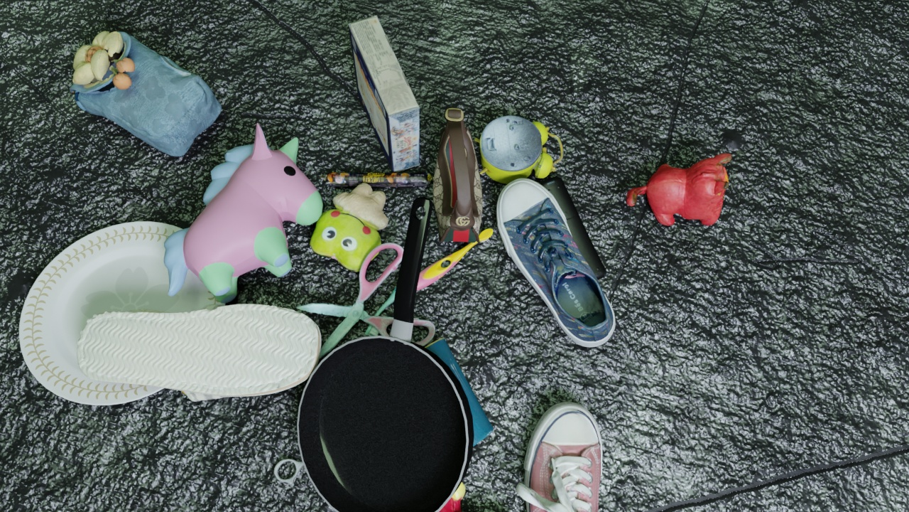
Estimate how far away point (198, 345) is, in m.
0.720
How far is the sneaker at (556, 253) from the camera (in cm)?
80.2
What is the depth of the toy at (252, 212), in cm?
80.0
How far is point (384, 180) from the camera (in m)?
0.865
